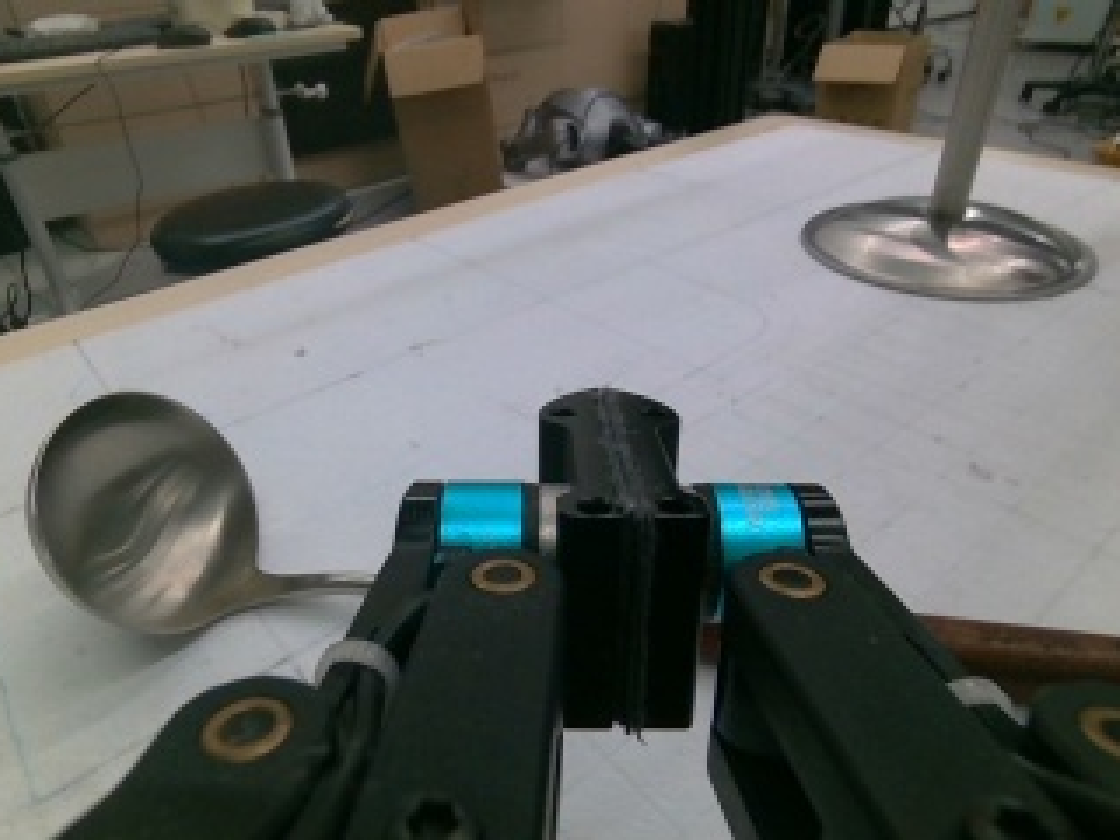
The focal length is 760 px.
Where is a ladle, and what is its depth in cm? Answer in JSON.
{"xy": [145, 523], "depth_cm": 21.3}
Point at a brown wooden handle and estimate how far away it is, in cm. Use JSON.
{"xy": [1027, 656], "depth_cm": 17.9}
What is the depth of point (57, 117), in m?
1.89
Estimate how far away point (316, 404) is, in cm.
31.7
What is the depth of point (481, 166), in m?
2.36
